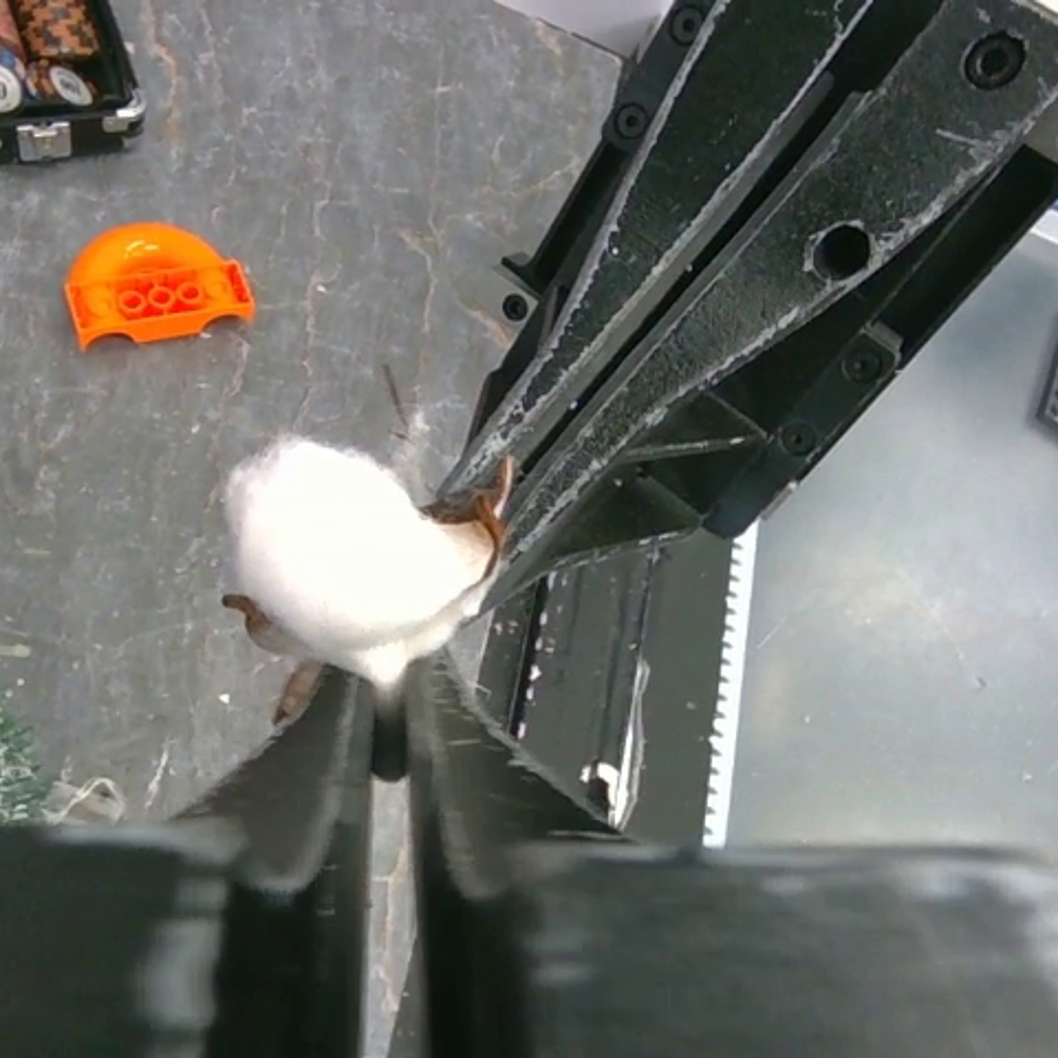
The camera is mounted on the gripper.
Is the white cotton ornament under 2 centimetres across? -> no
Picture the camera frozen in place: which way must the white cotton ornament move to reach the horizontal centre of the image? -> right
